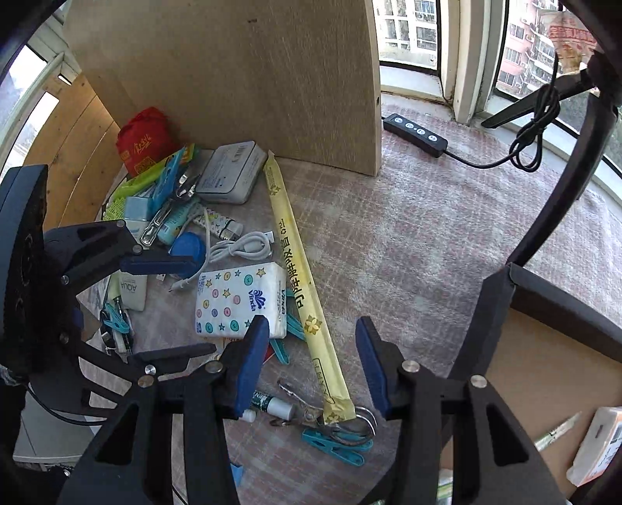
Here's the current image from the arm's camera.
pixel (321, 200) depth value = 213 millimetres
real distance pixel (244, 73) to the tabletop at (428, 241) = 208 millimetres
true distance the black container at (494, 311) to pixel (178, 94) = 361 millimetres
pixel (505, 278) z-depth = 111 millimetres
